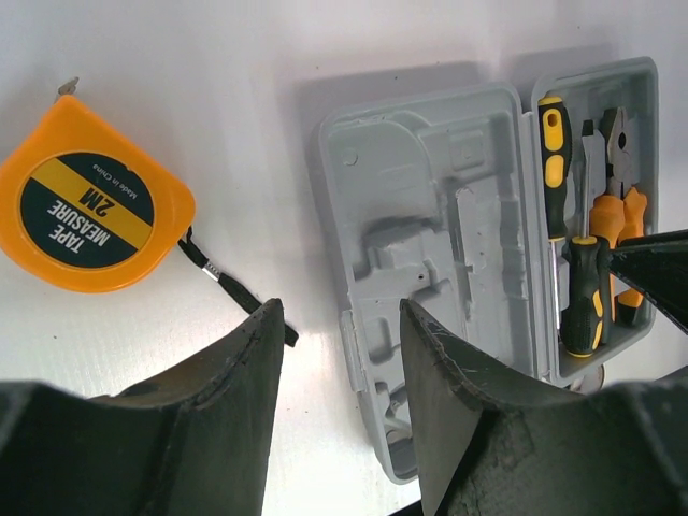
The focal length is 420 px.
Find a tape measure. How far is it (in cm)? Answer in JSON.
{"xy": [94, 212], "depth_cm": 14.7}
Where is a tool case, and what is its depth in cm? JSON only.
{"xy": [428, 192], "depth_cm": 22.5}
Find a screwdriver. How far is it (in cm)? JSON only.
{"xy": [582, 321], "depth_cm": 27.2}
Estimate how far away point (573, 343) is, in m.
0.279
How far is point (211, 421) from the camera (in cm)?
6.9
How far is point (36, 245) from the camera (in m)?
0.141
